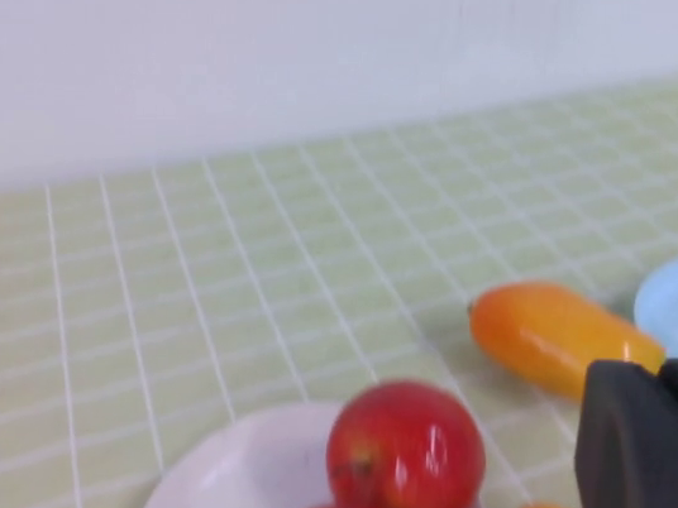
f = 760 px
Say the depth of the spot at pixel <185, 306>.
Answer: 0.569 m
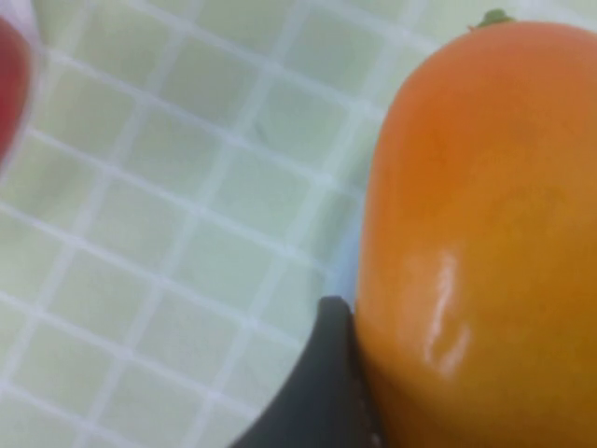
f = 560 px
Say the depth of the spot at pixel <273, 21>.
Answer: 0.273 m
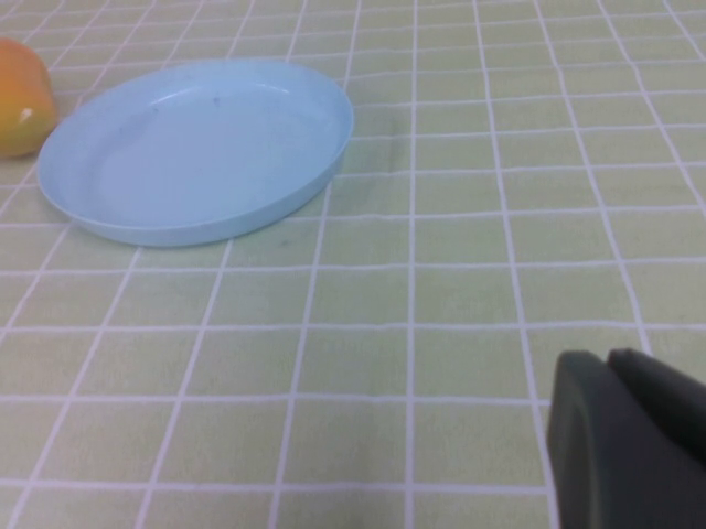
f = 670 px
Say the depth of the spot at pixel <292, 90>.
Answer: 0.477 m
